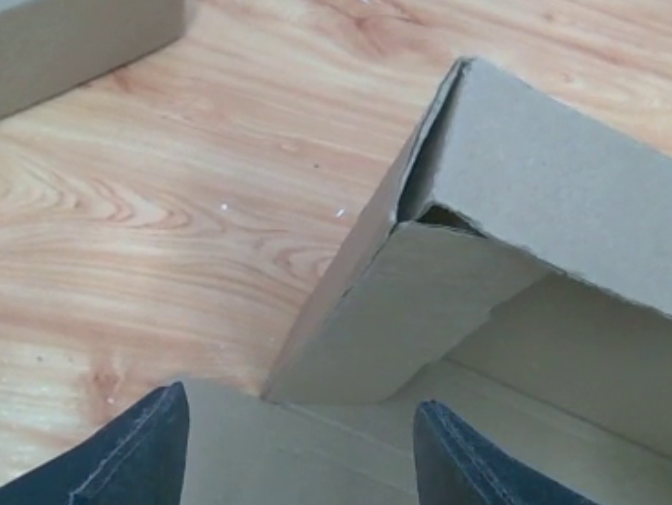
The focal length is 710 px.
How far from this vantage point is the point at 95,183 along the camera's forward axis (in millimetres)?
367

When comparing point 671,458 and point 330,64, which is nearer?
point 671,458

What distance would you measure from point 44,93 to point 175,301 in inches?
5.23

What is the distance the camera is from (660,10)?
0.560 m

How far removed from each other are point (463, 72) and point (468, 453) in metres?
0.137

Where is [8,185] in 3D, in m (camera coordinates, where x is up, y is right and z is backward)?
(0.034, -0.165, -0.353)

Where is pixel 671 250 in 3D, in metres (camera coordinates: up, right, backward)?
(0.000, 0.096, -0.208)

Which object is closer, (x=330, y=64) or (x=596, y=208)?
(x=596, y=208)

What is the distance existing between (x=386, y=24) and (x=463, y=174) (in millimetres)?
306

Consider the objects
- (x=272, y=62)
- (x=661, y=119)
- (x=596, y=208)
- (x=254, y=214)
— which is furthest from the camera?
(x=661, y=119)

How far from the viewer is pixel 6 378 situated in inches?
12.25

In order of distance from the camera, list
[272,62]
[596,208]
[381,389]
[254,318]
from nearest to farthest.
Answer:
1. [596,208]
2. [381,389]
3. [254,318]
4. [272,62]

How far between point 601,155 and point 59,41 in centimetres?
26.7

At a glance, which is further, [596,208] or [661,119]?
[661,119]

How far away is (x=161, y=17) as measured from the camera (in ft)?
1.294

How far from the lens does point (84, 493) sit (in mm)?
87

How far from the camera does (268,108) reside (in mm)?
419

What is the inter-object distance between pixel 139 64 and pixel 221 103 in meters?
0.051

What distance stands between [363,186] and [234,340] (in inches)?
4.78

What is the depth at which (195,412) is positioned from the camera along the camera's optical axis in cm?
32.9

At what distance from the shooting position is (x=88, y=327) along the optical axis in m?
0.333

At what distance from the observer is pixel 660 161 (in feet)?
0.740

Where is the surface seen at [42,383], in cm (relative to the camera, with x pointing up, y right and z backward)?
(-6.0, -13.4, -31.5)
